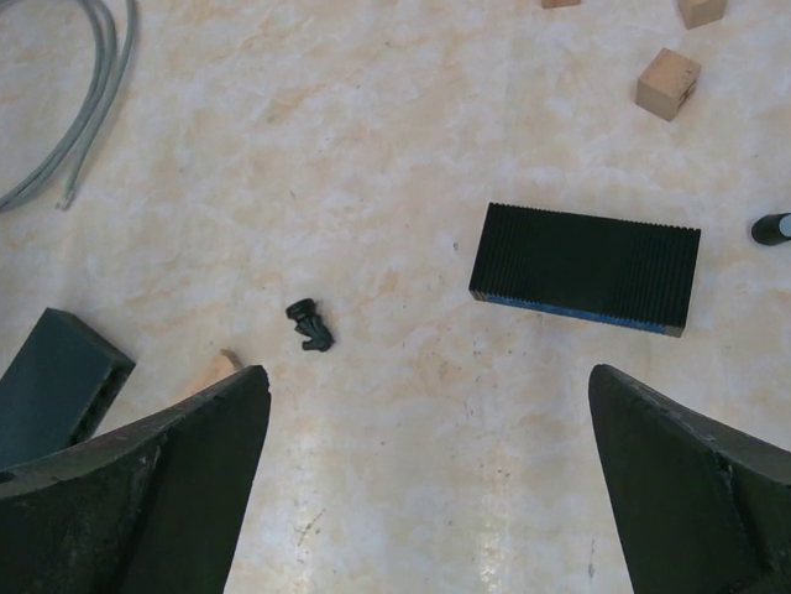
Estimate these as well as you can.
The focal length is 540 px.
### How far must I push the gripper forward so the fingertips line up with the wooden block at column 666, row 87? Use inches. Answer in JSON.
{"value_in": 10.3}

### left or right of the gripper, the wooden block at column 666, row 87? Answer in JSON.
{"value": "right"}

